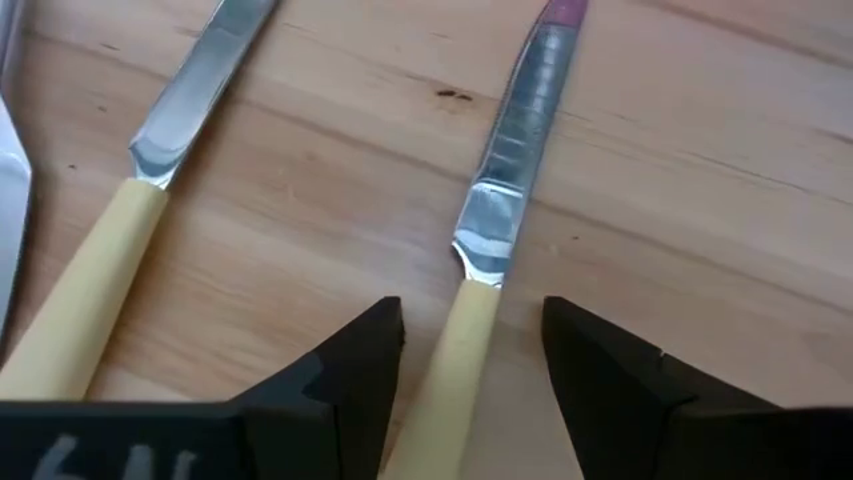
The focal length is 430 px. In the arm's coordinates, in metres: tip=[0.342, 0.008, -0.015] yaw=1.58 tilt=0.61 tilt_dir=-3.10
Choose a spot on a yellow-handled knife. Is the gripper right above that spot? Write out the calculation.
Yellow-handled knife: at (496, 219)
Spot straight below the gripper: (473, 315)
Error right in the image: about 0.005 m
Error up in the image: about 0.023 m
Image right, in the arm's axes = (cos(yaw), sin(yaw)) = (cos(1.58), sin(1.58)) = (-0.009, 1.000)
Image up, in the arm's axes = (-sin(yaw), cos(yaw)) = (-1.000, -0.009)
Move = error right * image right + error up * image up = 0.005 * (-0.009, 1.000) + 0.023 * (-1.000, -0.009) = (-0.023, 0.005) m
Target = tip + move = (0.342, 0.008) + (-0.023, 0.005) = (0.319, 0.013) m
Distance to move = sqrt((-0.023)^2 + 0.005^2) = 0.024 m
Lined up (within 0.02 m)? 0.024 >= 0.02, so no
